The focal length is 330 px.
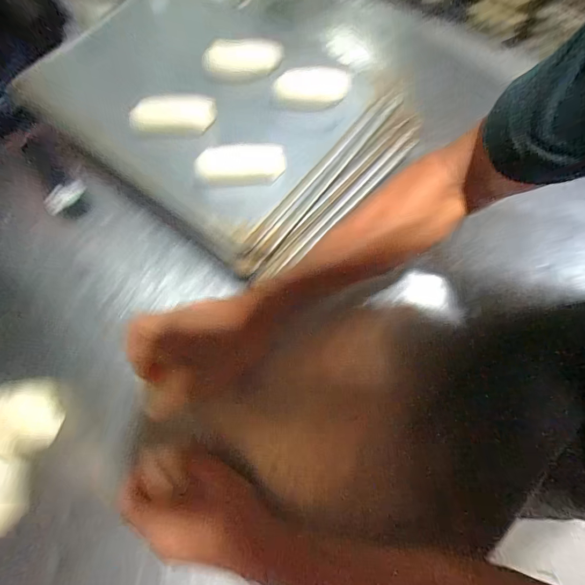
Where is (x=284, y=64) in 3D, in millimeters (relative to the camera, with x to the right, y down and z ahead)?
(-11, -329, 480)

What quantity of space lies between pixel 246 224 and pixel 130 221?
0.191 meters

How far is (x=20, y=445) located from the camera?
34.2cm

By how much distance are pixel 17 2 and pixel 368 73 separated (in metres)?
0.749

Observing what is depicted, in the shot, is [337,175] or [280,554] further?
[337,175]

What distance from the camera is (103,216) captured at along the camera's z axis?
47.3cm

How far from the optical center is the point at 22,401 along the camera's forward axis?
357mm

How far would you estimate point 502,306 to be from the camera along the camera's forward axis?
432mm

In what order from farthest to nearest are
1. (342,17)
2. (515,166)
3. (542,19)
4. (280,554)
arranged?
(542,19)
(342,17)
(280,554)
(515,166)

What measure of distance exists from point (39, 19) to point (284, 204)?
2.522ft

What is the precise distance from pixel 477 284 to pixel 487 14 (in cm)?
179.4

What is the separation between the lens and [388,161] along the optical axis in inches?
18.07

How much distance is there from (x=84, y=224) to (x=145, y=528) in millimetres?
401

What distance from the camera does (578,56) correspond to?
0.196 metres

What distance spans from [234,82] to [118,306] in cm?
36.3

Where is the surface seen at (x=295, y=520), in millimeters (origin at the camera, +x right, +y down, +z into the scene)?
(3, 205, 298)

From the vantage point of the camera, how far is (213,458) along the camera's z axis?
0.317 metres

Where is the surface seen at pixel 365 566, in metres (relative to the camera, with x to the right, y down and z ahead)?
(0.060, 0.224, 0.272)

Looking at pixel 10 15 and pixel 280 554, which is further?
pixel 10 15

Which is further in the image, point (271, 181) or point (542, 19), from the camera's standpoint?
point (542, 19)

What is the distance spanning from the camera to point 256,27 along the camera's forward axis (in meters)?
0.720

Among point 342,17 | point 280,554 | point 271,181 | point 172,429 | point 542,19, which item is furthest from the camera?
point 542,19

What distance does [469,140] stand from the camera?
279 mm
